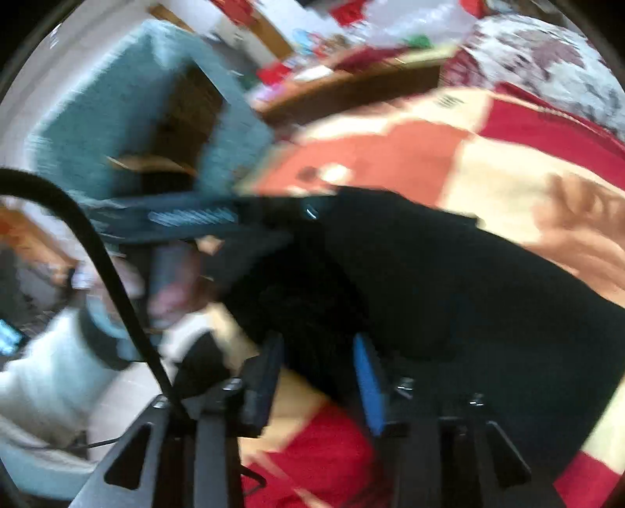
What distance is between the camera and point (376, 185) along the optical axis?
203mm

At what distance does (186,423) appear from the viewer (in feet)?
0.213

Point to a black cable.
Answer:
[100, 258]

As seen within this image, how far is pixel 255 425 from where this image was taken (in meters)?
0.065

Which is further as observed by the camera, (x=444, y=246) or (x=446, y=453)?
(x=444, y=246)

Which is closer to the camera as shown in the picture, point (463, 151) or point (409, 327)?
point (409, 327)

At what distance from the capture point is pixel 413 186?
0.182 metres

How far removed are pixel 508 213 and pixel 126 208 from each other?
23.1cm

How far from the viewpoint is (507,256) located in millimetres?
105

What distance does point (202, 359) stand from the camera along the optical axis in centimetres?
23.9

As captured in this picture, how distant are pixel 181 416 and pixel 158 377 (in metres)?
0.017

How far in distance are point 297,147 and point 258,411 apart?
40.9 centimetres

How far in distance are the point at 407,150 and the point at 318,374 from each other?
0.696 ft

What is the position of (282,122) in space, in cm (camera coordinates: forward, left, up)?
(99.2, 15.3, 75.0)

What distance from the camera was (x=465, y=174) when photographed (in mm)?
159

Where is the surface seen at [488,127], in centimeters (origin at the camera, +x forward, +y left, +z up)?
(17.3, -19.1, 16.4)

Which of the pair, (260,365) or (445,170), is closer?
(260,365)

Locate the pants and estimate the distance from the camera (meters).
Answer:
(449,281), 0.119 meters

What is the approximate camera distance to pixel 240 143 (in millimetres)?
359
